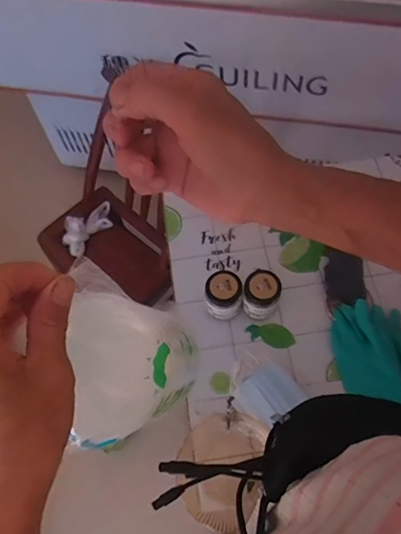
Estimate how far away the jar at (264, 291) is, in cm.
79.7
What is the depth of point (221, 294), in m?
0.769
